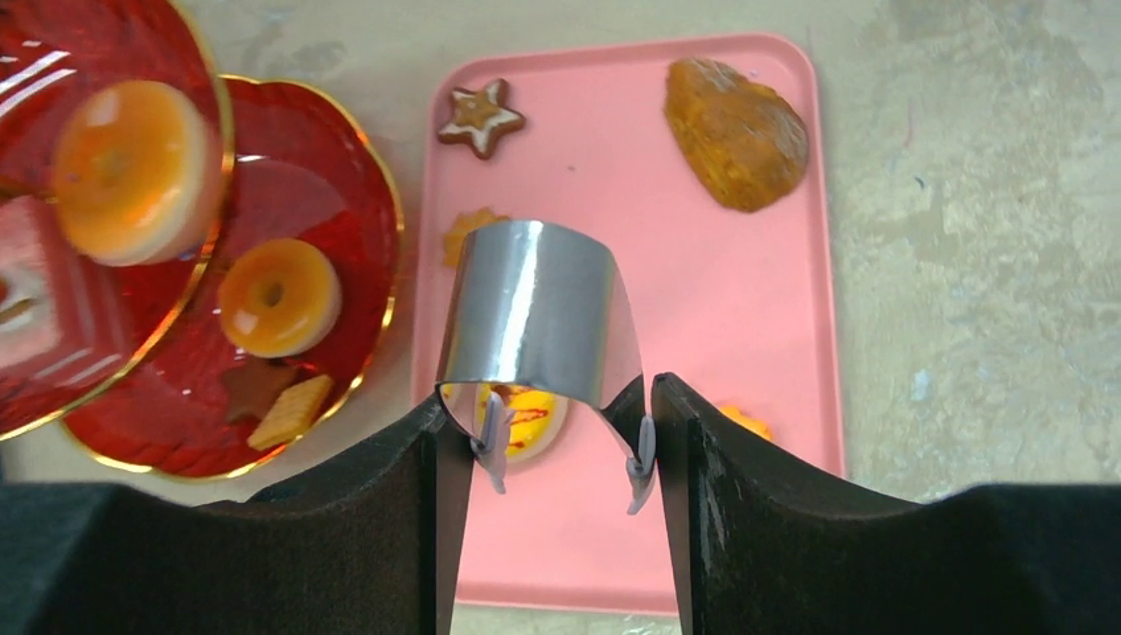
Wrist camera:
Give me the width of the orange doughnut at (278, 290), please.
about 6.7 cm
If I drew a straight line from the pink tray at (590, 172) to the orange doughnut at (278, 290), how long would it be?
about 18.5 cm
